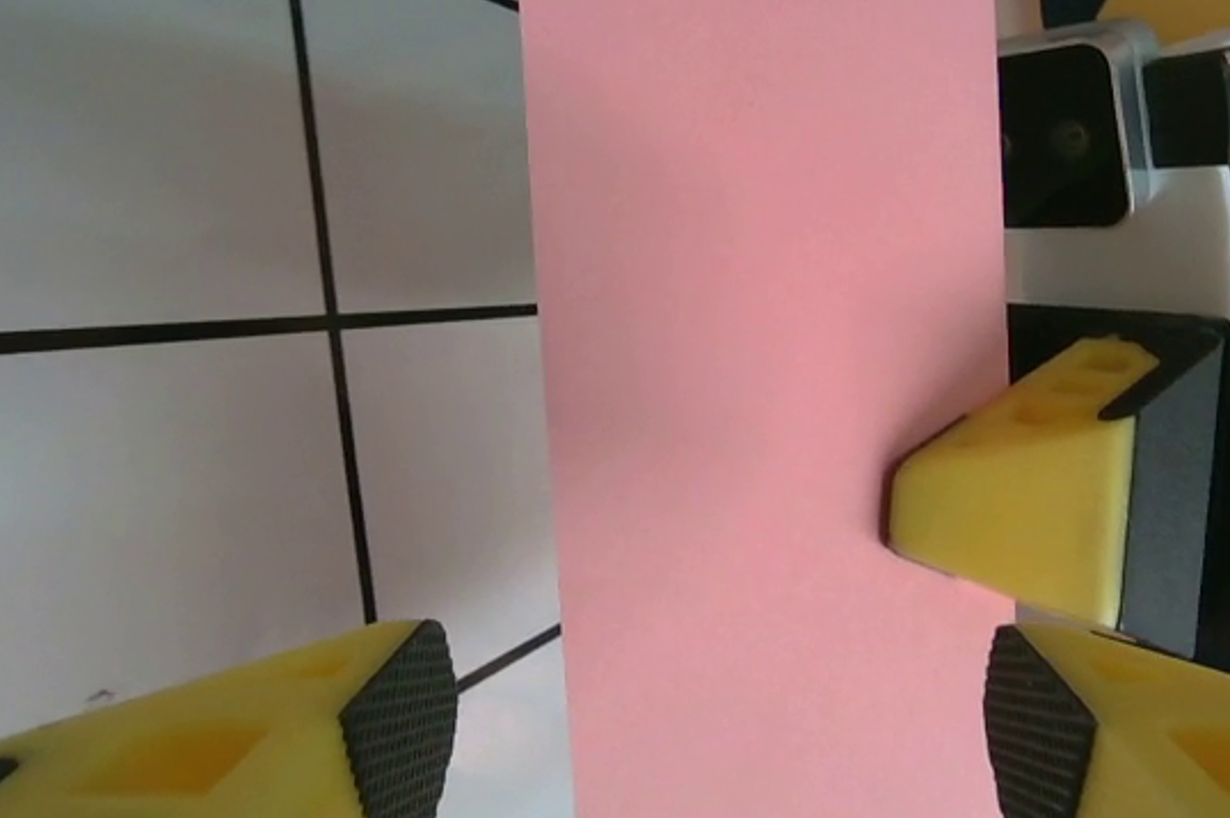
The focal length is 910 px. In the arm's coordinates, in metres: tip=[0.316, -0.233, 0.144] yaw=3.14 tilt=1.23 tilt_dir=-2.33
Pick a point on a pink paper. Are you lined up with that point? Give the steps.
Pink paper: pixel (764, 151)
Going straight down, the gripper lands at: (17, 638)
Gap right in the picture ~ 0.019 m
Gap up in the picture ~ 0.069 m
Picture right, in the arm's axes = (cos(yaw), sin(yaw)) = (cos(3.14), sin(3.14)) = (-1.000, 0.002)
Picture up, in the arm's axes = (-sin(yaw), cos(yaw)) = (-0.002, -1.000)
Move = gap right * picture right + gap up * picture up = 0.019 * (-1.000, 0.002) + 0.069 * (-0.002, -1.000) = (-0.019, -0.069) m
Goal = tip + move = (0.316, -0.233) + (-0.019, -0.069) = (0.297, -0.302) m
Length of the move = sqrt((-0.019)**2 + (-0.069)**2) = 0.072 m
Lined up (within 0.02 m)? 0.072 >= 0.02, so no
